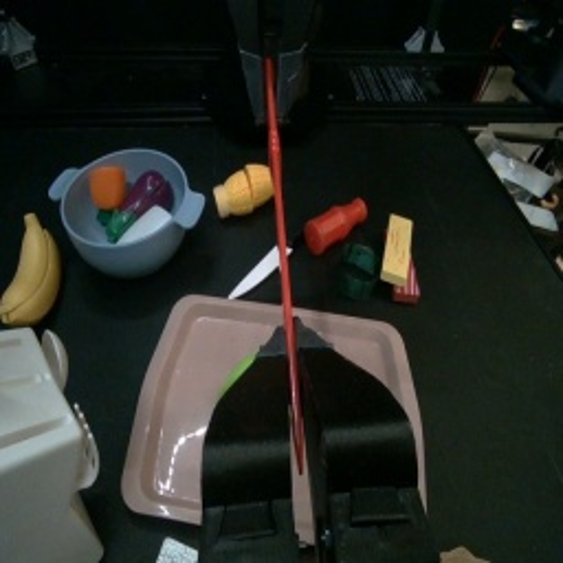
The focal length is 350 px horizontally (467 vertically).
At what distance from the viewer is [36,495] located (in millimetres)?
162

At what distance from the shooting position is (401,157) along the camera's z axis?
19.46 inches

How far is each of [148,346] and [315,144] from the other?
321mm

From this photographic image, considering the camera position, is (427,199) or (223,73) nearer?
(427,199)

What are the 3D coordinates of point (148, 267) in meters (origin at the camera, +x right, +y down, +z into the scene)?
(-0.128, -0.012, 0.330)

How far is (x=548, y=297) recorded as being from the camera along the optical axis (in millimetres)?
364

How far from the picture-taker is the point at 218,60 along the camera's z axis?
606mm

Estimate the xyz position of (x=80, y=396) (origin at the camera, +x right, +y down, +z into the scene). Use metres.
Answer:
(-0.165, 0.070, 0.279)

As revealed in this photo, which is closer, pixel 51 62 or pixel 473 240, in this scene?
pixel 473 240

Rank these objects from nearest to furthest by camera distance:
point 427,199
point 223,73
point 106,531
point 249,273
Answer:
point 106,531 → point 249,273 → point 427,199 → point 223,73

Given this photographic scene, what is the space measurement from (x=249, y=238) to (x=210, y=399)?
0.509 feet

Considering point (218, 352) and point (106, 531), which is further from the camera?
point (218, 352)

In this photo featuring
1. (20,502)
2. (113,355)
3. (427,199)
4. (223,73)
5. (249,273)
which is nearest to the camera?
(20,502)

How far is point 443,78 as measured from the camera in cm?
64.1

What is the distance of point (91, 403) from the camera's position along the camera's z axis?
0.277 metres

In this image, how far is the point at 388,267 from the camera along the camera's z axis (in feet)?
1.145

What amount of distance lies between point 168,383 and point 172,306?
0.221 ft

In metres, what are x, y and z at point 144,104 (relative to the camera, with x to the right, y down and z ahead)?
(-0.203, -0.198, 0.503)

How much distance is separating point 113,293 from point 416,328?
29.9 centimetres

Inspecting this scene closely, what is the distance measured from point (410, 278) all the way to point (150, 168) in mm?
297

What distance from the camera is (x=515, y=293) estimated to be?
36.5cm

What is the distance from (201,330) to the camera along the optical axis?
1.040 feet

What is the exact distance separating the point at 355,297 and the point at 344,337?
0.044m
